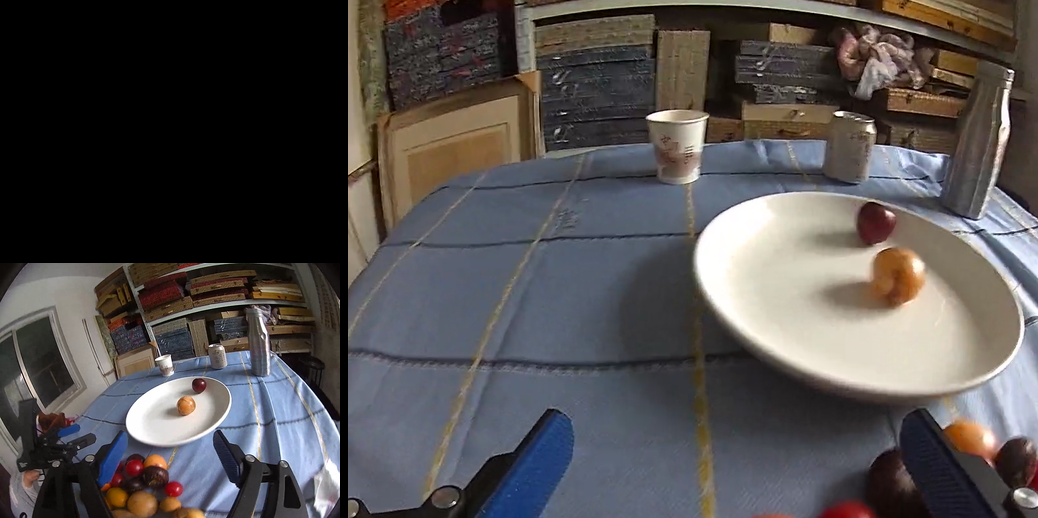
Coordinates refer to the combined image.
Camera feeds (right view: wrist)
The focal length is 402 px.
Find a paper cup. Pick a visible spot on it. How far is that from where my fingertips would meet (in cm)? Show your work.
Where the fingertips would meet: at (734, 406), depth ≈ 13.1 cm
Paper cup: at (676, 144), depth ≈ 44.1 cm
Forward = object depth - fingertip depth = 44.1 - 13.1 = 31.0 cm
Right of the fingertips ≈ -6.8 cm
Down from the fingertips ≈ -21.8 cm
Straight-line distance = √(forward² + right² + down²) = √(31.0² + (-6.8)² + (-21.8)²) = 38.5 cm
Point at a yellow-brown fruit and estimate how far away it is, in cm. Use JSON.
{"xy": [898, 277], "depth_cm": 27.9}
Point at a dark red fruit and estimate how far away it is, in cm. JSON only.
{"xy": [875, 223], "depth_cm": 35.1}
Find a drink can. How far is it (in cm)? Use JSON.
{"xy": [848, 147], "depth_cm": 47.3}
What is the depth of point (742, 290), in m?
0.29
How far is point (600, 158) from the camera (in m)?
0.53
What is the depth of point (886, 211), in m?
0.35
